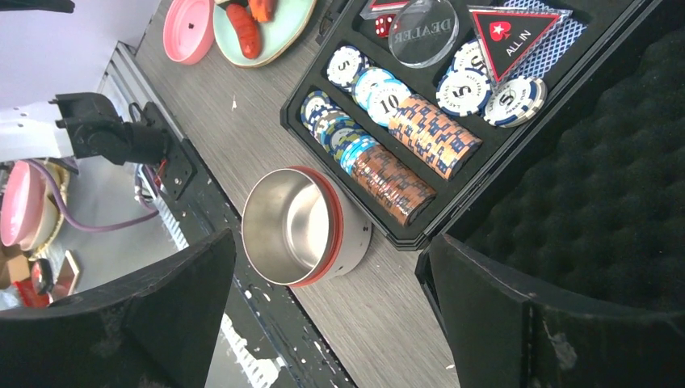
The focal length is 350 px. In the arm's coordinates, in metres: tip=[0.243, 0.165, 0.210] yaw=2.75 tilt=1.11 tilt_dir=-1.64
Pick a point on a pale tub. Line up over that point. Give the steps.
Pale tub: at (300, 227)
Spot straight below the gripper: (453, 243)
Offset right in the image ≈ -0.165 m
Offset up in the image ≈ 0.020 m
Image right, in the arm's axes = (cos(yaw), sin(yaw)) = (cos(2.75), sin(2.75)) = (-0.924, 0.382)
Image up, in the arm's axes = (-sin(yaw), cos(yaw)) = (-0.382, -0.924)
Move = offset right × image right + offset up × image up = -0.165 × (-0.924, 0.382) + 0.020 × (-0.382, -0.924) = (0.145, -0.082) m
Goal = tip + move = (0.243, 0.165) + (0.145, -0.082) = (0.388, 0.083) m
Length of the move = √(0.145² + (-0.082)²) = 0.167 m
Lined up before moving (within 0.02 m)? 0.167 ≥ 0.02, so no
